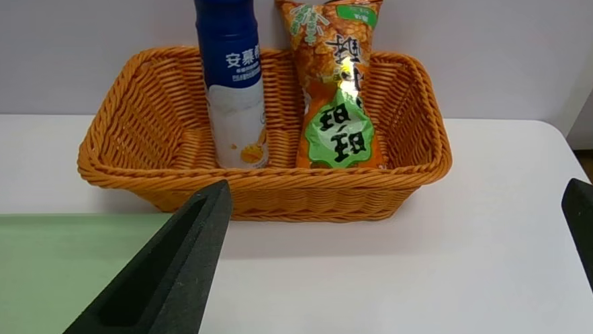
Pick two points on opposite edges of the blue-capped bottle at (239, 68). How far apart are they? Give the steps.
True span ≈ 4.4 cm
Endpoints: (203, 71), (260, 67)
Span in the image = √((260 - 203)² + (71 - 67)²) = 57 px
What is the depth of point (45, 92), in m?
0.477
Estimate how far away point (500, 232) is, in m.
0.425
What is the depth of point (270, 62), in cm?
45.0
